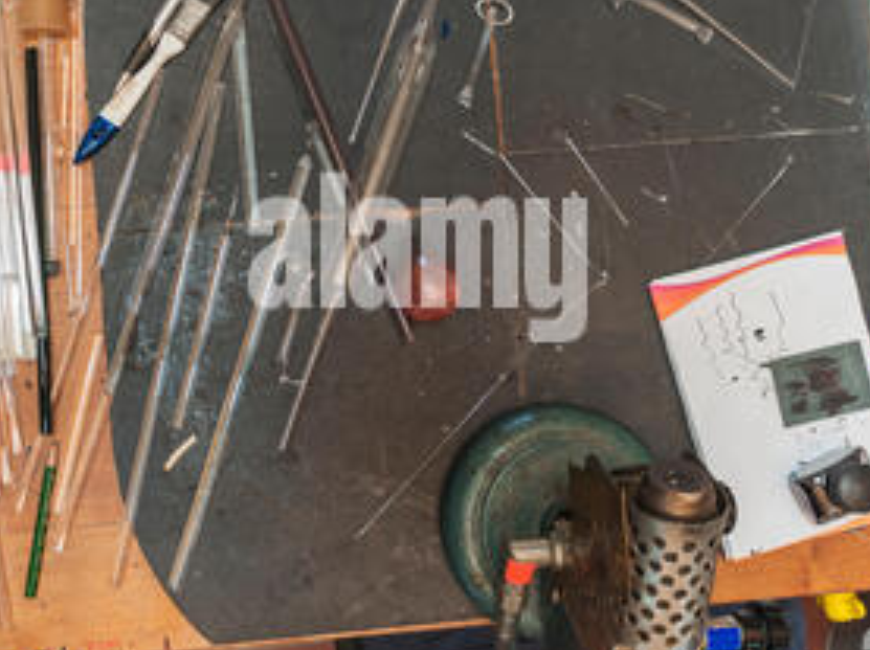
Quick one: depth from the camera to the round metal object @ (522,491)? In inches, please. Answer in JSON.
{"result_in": 31.0}

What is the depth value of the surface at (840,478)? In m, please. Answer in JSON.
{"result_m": 0.782}

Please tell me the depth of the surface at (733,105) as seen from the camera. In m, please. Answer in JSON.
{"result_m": 0.828}

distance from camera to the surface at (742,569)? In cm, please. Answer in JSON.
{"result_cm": 81.4}

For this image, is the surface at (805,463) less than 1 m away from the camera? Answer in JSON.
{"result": true}

